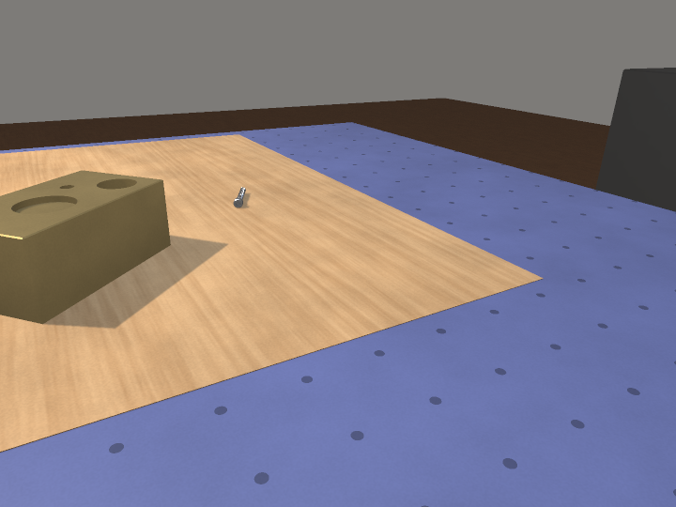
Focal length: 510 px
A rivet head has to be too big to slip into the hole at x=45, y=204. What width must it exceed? ~2.6 cm
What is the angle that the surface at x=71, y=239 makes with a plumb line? ~0°
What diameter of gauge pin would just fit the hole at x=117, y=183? ~1.9 cm
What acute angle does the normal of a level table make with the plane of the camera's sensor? ~24°
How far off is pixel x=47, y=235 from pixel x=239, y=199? ~14.9 cm
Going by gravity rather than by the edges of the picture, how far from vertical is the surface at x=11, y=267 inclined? ~0°
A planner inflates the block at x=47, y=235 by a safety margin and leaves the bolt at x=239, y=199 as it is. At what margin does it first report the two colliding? ~6.8 cm
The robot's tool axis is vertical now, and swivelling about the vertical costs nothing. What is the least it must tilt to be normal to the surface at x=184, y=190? ~0°
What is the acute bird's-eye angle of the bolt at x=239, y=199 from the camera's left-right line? ~86°
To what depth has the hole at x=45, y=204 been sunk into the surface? ~0.3 cm
